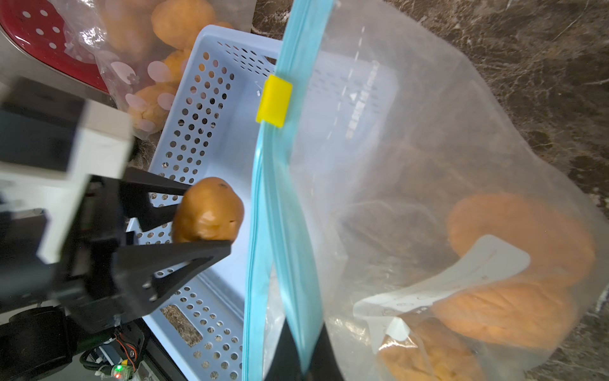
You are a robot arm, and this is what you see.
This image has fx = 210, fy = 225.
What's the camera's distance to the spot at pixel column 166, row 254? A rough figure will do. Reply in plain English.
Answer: The estimated depth of the spot at pixel column 166, row 254 from the camera is 15cm.
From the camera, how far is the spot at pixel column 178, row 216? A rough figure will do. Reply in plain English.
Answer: The spot at pixel column 178, row 216 has a depth from the camera of 18cm.
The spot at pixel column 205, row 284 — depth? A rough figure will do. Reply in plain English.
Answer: The camera is separated from the spot at pixel column 205, row 284 by 33cm.
